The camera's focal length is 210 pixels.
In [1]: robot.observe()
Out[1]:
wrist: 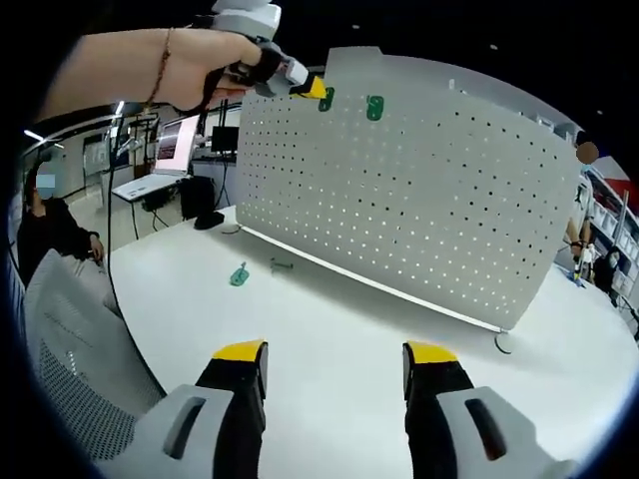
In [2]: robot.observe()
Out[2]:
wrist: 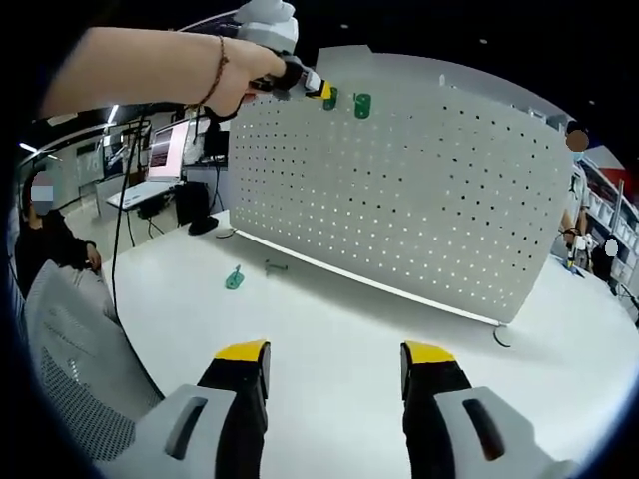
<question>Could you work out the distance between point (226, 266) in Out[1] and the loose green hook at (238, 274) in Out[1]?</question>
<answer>0.054 meters</answer>
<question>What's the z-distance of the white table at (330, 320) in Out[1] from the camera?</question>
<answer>0.308 meters</answer>
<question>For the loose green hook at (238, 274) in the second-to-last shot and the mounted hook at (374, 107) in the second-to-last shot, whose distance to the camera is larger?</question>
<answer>the loose green hook</answer>
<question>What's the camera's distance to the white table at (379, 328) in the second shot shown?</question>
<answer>0.299 meters</answer>
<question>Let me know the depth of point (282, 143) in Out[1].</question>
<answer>0.392 meters</answer>
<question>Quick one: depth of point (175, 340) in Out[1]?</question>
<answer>0.209 meters</answer>
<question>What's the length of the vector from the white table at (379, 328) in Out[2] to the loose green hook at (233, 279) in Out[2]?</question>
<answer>0.263 meters</answer>
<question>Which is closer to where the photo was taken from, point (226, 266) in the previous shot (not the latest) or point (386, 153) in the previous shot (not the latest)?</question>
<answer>point (386, 153) in the previous shot (not the latest)</answer>
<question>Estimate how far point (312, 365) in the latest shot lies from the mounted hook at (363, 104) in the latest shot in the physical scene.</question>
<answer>0.386 meters</answer>
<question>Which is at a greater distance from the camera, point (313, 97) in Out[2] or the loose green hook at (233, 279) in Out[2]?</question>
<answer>the loose green hook at (233, 279) in Out[2]</answer>
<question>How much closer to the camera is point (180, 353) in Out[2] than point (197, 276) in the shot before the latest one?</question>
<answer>0.140 meters</answer>
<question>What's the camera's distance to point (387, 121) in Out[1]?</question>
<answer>0.283 meters</answer>
